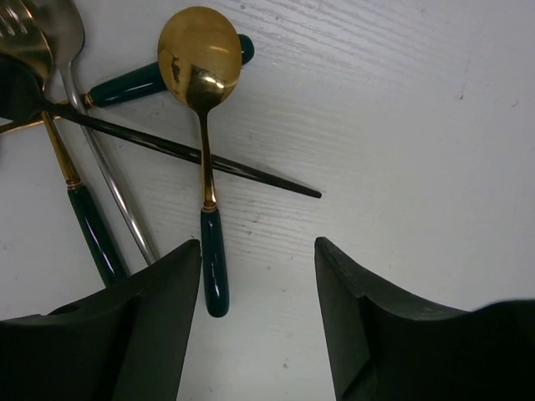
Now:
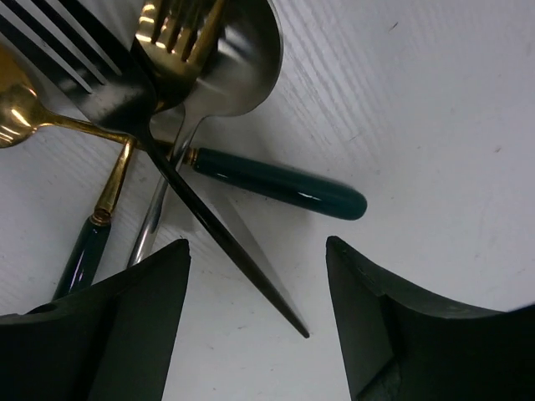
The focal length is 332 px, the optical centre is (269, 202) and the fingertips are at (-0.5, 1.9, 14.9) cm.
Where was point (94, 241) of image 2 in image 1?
[83, 201]
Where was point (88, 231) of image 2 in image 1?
[74, 196]
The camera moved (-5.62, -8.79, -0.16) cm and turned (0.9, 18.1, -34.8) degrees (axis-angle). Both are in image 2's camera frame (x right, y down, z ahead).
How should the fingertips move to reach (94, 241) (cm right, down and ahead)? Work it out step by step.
In image 1: (83, 201)
Lens distortion: small
With the camera's turn undone = (83, 201) rotated by (-0.9, -18.1, 34.8) degrees = (-37, 36)
Disparity in y = 36 − 241 = -205 px
Pixels from centre = 36 − 202 = -166 px
Depth = (focal length × move down − pixels from centre × move ahead) ÷ disparity = (332 × (-8.79) − (-166) × (-0.16)) ÷ (-205) = (-2918.28 − 26.56) ÷ (-205) = -2944.84 ÷ (-205) = 14.4 cm
Right of the camera = (x − centre x) × depth ÷ focal length = (94 − 269) × 14.4 ÷ 332 = -7.6 cm
Down from the camera = (y − centre y) × depth ÷ focal length = (241 − 202) × 14.4 ÷ 332 = 1.7 cm
Offset = (right, down, depth) − fingertips = (-7.6, 1.7, 14.4) − (-0.5, 1.9, 14.9) = (-7.1, -0.2, -0.5) cm
Between the fingers? no
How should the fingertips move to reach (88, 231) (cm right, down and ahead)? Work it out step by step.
In image 1: (74, 196)
Lens distortion: small
With the camera's turn undone = (74, 196) rotated by (-0.9, -18.1, 34.8) degrees = (-44, 23)
Disparity in y = 23 − 231 = -208 px
Pixels from centre = 23 − 202 = -179 px
Depth = (focal length × move down − pixels from centre × move ahead) ÷ disparity = (332 × (-8.79) − (-179) × (-0.16)) ÷ (-208) = (-2918.28 − 28.64) ÷ (-208) = -2946.92 ÷ (-208) = 14.2 cm
Right of the camera = (x − centre x) × depth ÷ focal length = (88 − 269) × 14.2 ÷ 332 = -7.7 cm
Down from the camera = (y − centre y) × depth ÷ focal length = (231 − 202) × 14.2 ÷ 332 = 1.2 cm
Offset = (right, down, depth) − fingertips = (-7.7, 1.2, 14.2) − (-0.5, 1.9, 14.9) = (-7.2, -0.7, -0.7) cm
Between the fingers? no
